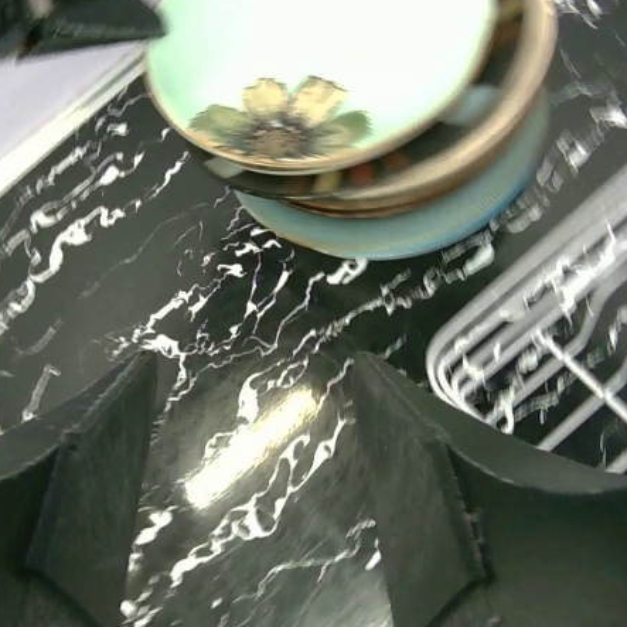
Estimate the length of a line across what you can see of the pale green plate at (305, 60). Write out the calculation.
Real size ≈ 19.1 cm
Edges: (147, 60), (483, 60)
Size in the image = 483 − 147 = 336 px
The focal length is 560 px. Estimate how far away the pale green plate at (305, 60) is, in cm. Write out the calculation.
Distance from the camera = focal length × real size ÷ size in the image = 560 × 19.1 ÷ 336 = 31.8 cm
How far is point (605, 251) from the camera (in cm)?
35.7
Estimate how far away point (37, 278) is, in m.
0.480
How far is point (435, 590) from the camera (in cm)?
8.3
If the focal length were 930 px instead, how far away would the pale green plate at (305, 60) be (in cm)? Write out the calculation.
Distance from the camera = focal length × real size ÷ size in the image = 930 × 19.1 ÷ 336 = 52.9 cm
